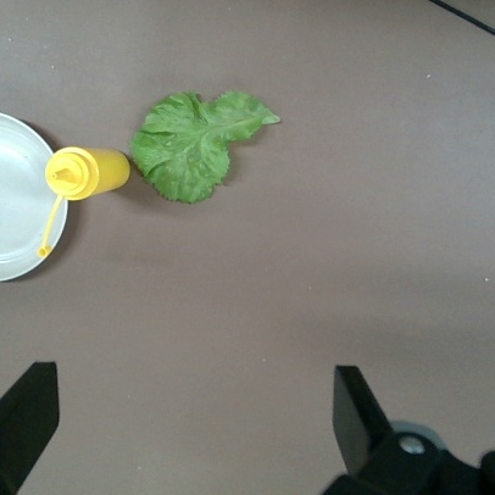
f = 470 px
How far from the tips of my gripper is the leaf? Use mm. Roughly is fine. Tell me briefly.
It measures 397 mm.

